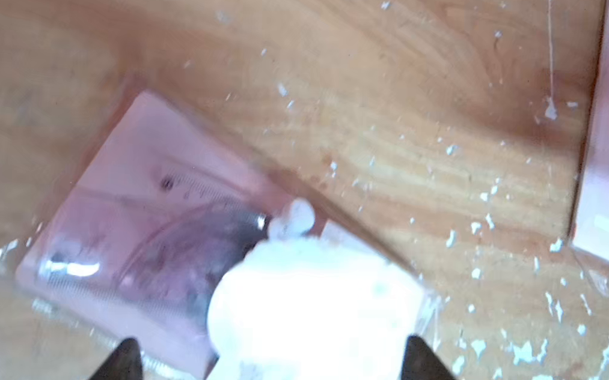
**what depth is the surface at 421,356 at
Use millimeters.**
93 mm

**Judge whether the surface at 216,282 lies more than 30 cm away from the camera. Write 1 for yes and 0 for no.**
0

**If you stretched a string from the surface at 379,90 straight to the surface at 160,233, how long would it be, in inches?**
4.8 in

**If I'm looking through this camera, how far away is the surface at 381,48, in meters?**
0.202 m

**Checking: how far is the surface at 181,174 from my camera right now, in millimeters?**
163 mm

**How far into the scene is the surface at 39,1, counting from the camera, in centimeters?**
13.6 cm

